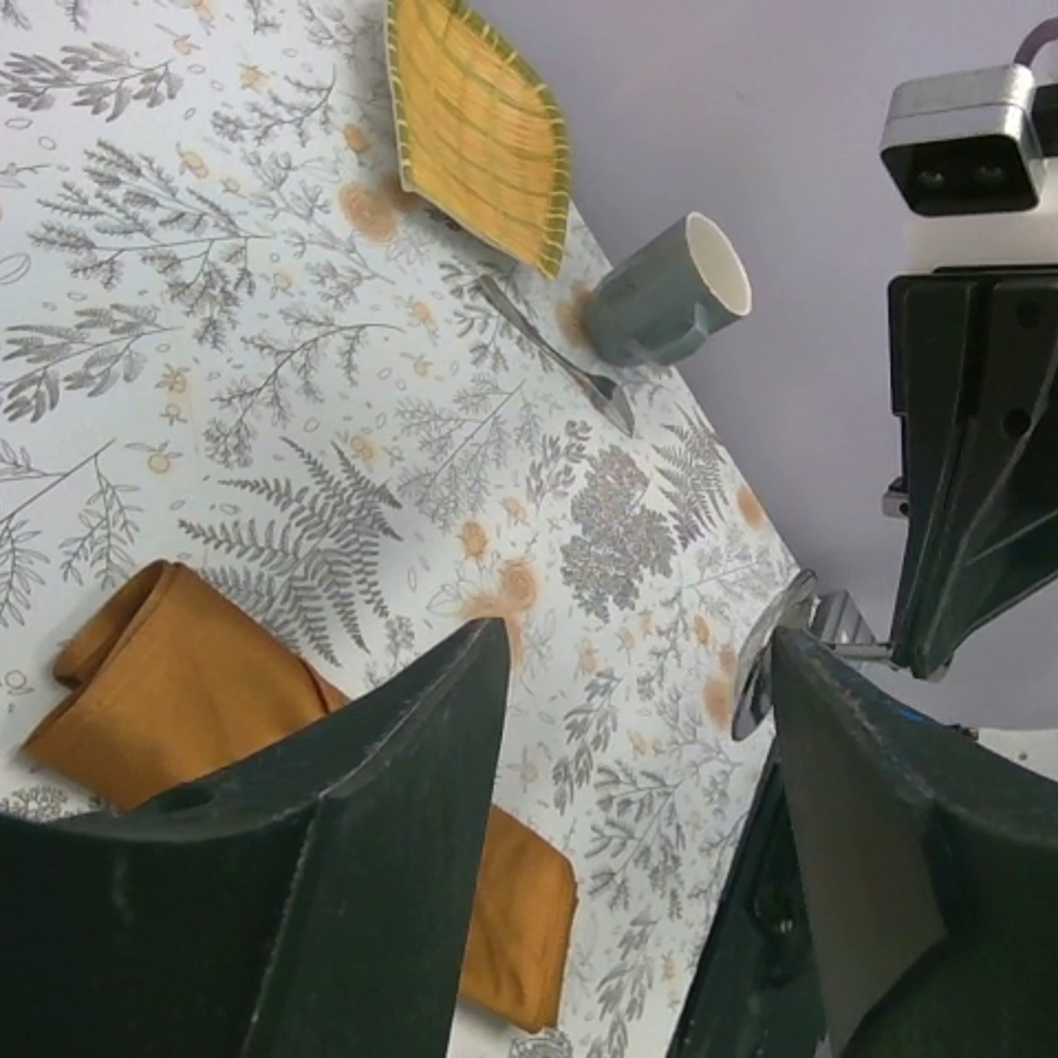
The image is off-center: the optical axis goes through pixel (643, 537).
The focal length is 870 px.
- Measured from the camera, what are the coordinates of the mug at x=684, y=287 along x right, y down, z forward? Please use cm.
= [2.8, -17.4, 60.4]
